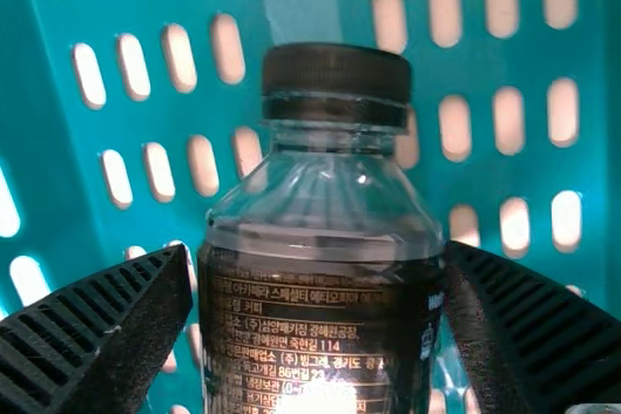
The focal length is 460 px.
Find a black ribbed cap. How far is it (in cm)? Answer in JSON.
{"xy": [364, 80], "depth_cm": 10.7}
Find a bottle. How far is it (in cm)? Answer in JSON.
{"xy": [323, 265], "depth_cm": 10.4}
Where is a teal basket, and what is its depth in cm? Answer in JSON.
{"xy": [560, 148], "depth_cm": 15.6}
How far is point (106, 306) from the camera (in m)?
0.102
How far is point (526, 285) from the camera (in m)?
0.108
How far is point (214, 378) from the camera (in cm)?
12.0
